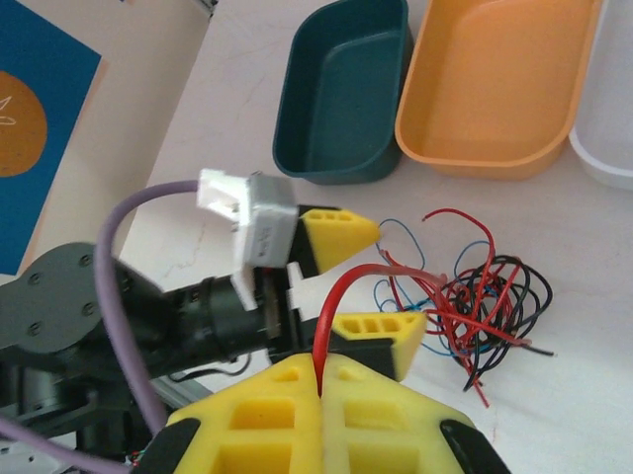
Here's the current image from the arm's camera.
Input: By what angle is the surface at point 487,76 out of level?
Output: about 1°
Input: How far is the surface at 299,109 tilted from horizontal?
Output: about 83°
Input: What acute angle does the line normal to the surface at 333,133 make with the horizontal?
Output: about 90°
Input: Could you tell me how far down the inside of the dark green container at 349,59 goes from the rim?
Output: about 6.3cm
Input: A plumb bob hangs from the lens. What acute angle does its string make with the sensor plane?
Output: about 56°
